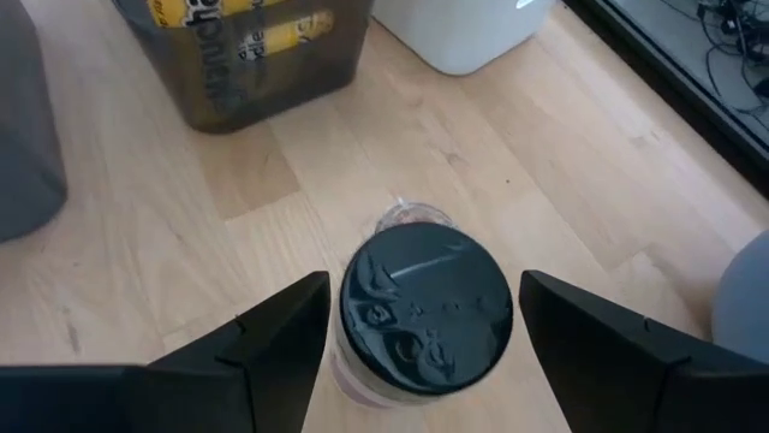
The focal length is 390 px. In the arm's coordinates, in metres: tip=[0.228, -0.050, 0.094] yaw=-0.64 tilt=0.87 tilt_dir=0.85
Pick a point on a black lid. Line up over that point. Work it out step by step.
Black lid: at (425, 304)
Going straight down, the gripper lands at: (423, 284)
Offset right in the picture ≈ -0.003 m
Offset up in the picture ≈ -0.011 m
Picture right, in the arm's axes = (cos(yaw), sin(yaw)) = (cos(-0.64), sin(-0.64)) = (0.802, -0.597)
Picture up, in the arm's axes = (-sin(yaw), cos(yaw)) = (0.597, 0.802)
Move = offset right × picture right + offset up × picture up = -0.003 × (0.802, -0.597) + (-0.011) × (0.597, 0.802) = (-0.009, -0.007) m
Target = tip + move = (0.228, -0.050) + (-0.009, -0.007) = (0.219, -0.057) m
Distance to move = √((-0.009)² + (-0.007)²) = 0.011 m
Lined up already (within 0.02 m)? 0.011 < 0.02, so yes
